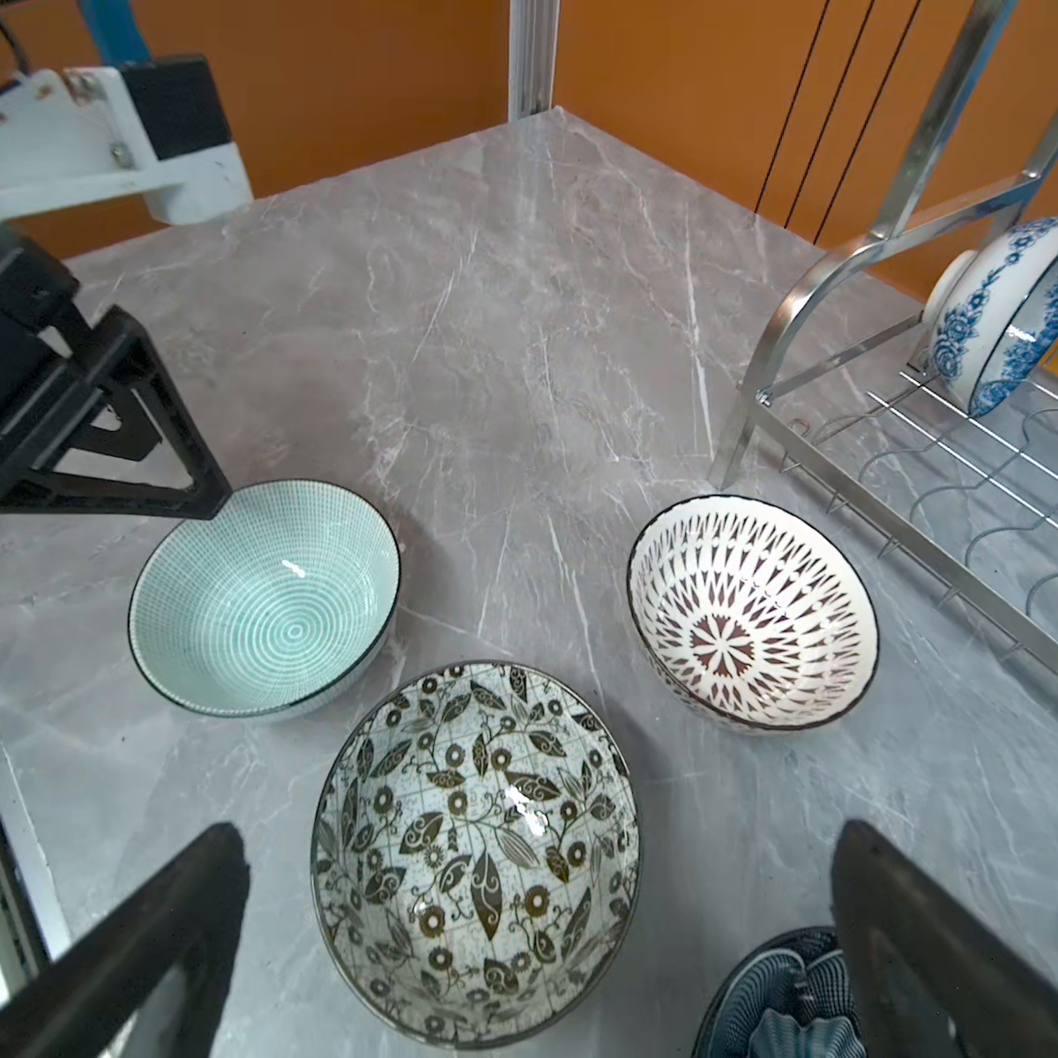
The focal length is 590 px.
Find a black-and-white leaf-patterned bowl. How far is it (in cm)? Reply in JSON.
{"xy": [478, 817], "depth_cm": 26.2}
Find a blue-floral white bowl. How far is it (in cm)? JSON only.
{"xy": [1012, 299], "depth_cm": 32.9}
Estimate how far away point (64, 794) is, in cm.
26.2
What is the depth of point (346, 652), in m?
0.290
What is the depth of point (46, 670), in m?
0.294
